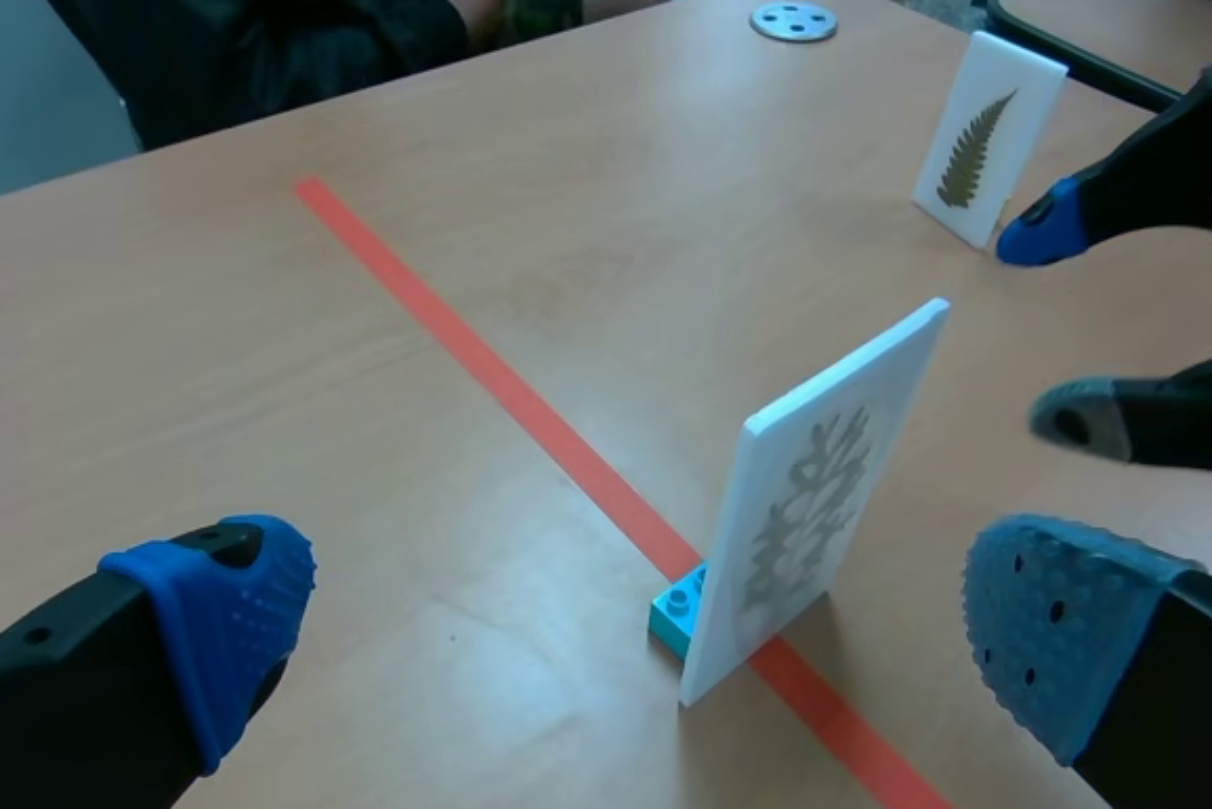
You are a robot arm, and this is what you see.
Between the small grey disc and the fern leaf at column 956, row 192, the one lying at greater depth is the small grey disc.
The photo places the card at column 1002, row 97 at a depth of 43.7 cm.
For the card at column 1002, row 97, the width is 5.4 cm.
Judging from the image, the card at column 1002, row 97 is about 10.3 cm long.
